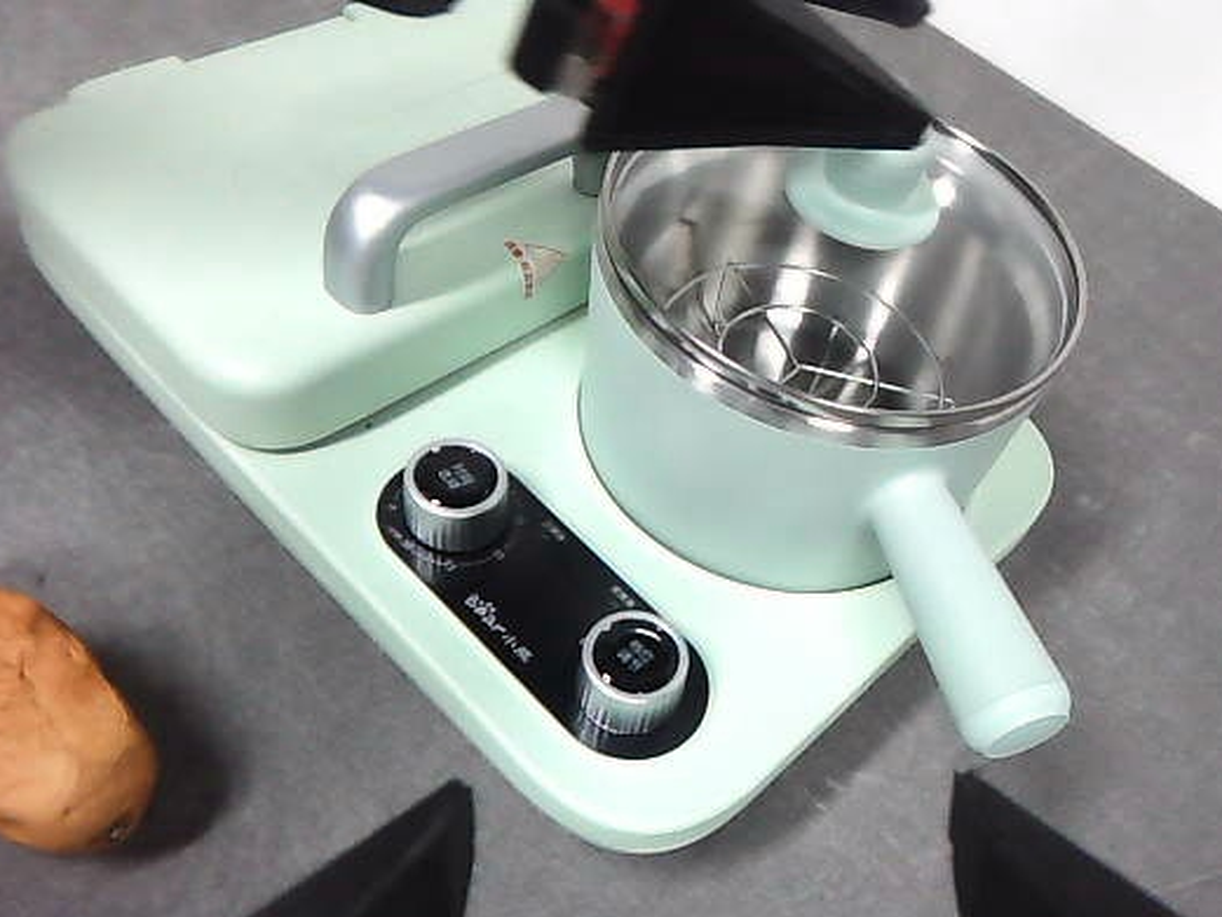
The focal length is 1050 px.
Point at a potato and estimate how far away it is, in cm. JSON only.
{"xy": [52, 768], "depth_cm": 29.8}
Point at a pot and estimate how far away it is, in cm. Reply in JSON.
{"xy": [829, 329], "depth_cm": 39.6}
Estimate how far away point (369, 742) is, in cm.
36.6
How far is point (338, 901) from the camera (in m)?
0.092
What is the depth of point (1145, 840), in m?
0.405
